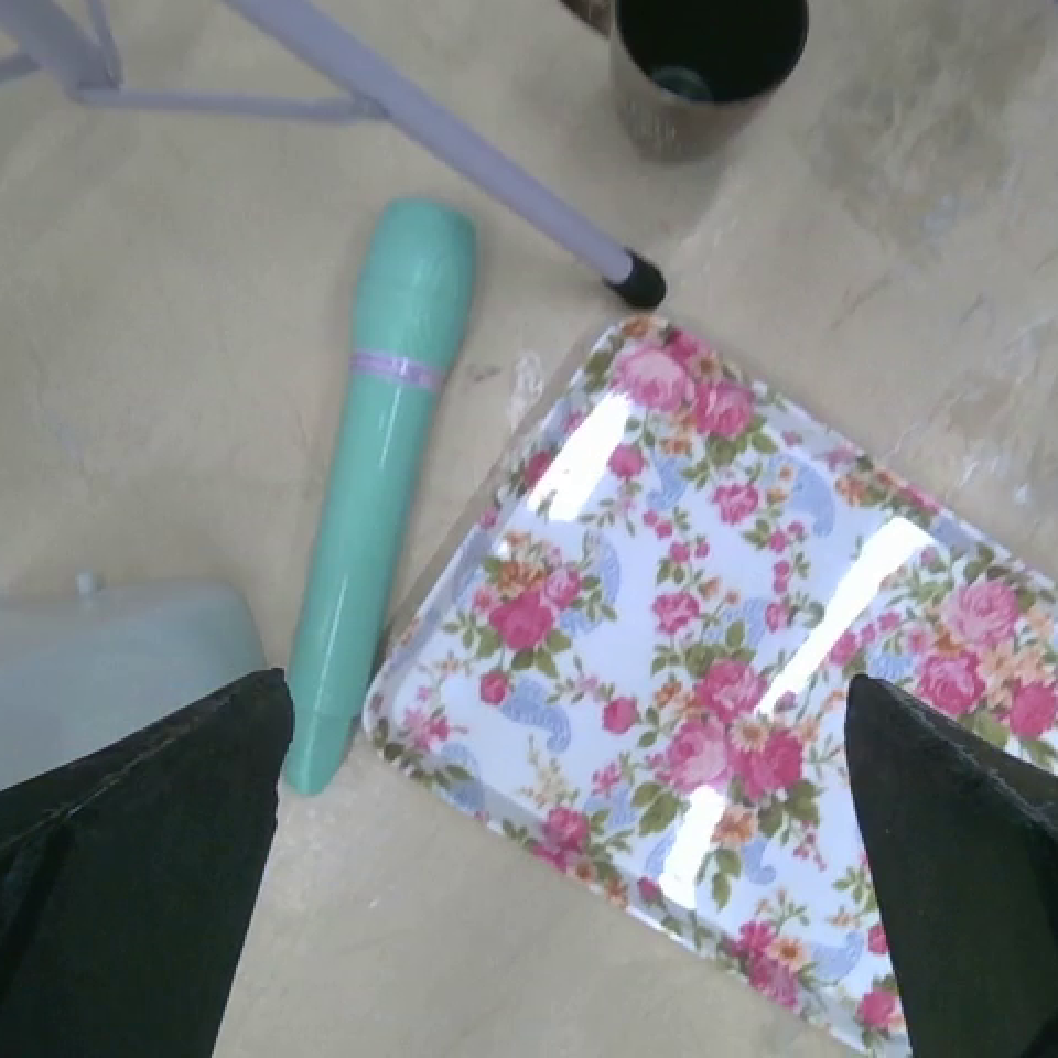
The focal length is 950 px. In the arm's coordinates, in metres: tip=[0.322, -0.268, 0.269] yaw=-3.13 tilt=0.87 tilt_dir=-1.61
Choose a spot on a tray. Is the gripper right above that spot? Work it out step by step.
Tray: at (704, 567)
Going straight down, the gripper lands at: (561, 611)
Error right in the picture ~ 0.060 m
Error up in the picture ~ 0.018 m
Picture right, in the arm's axes = (cos(yaw), sin(yaw)) = (cos(-3.13), sin(-3.13)) = (-1.000, -0.012)
Picture up, in the arm's axes = (-sin(yaw), cos(yaw)) = (0.012, -1.000)
Move = error right * picture right + error up * picture up = 0.060 * (-1.000, -0.012) + 0.018 * (0.012, -1.000) = (-0.060, -0.019) m
Goal = tip + move = (0.322, -0.268) + (-0.060, -0.019) = (0.262, -0.287) m
Distance to move = sqrt((-0.060)**2 + (-0.019)**2) = 0.063 m
Lined up (within 0.02 m)? 0.063 >= 0.02, so no
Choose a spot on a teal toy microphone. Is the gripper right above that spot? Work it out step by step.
Teal toy microphone: at (413, 307)
Going straight down, the gripper lands at: (561, 611)
Error right in the picture ~ -0.056 m
Error up in the picture ~ 0.115 m
Picture right, in the arm's axes = (cos(yaw), sin(yaw)) = (cos(-3.13), sin(-3.13)) = (-1.000, -0.012)
Picture up, in the arm's axes = (-sin(yaw), cos(yaw)) = (0.012, -1.000)
Move = error right * picture right + error up * picture up = -0.056 * (-1.000, -0.012) + 0.115 * (0.012, -1.000) = (0.057, -0.114) m
Goal = tip + move = (0.322, -0.268) + (0.057, -0.114) = (0.379, -0.382) m
Distance to move = sqrt(0.057**2 + (-0.114)**2) = 0.127 m
Lined up (within 0.02 m)? 0.127 >= 0.02, so no
